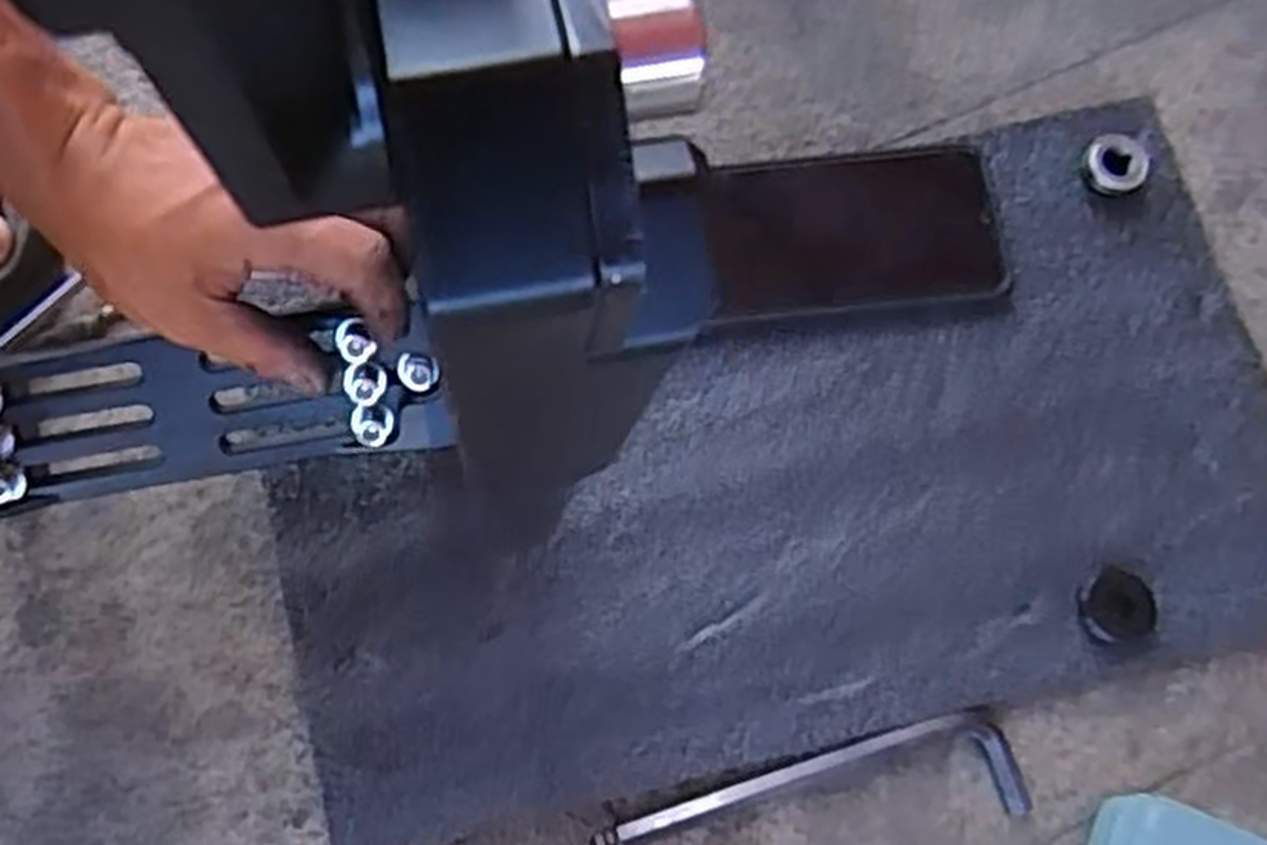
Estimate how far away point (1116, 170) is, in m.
0.55
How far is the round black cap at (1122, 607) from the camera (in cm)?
50.6
